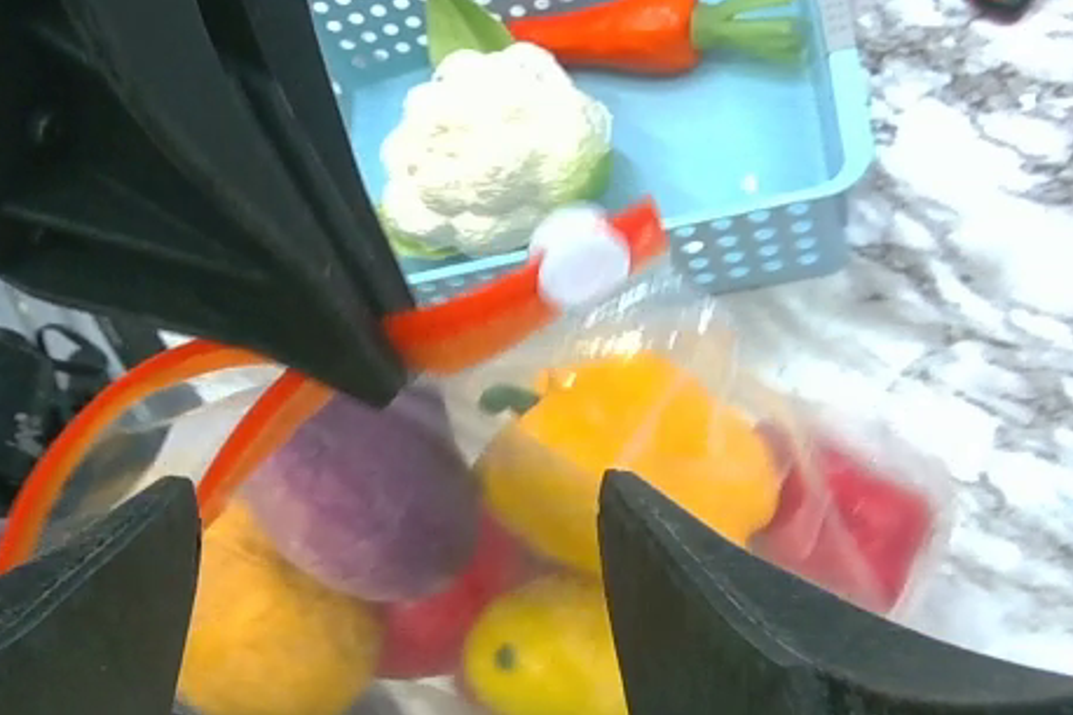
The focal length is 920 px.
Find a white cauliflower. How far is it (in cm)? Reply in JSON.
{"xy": [497, 144], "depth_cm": 42.7}
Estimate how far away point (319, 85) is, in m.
0.153
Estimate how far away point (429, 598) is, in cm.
26.1
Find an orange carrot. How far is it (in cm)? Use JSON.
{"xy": [664, 29], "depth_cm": 46.3}
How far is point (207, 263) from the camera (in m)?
0.160
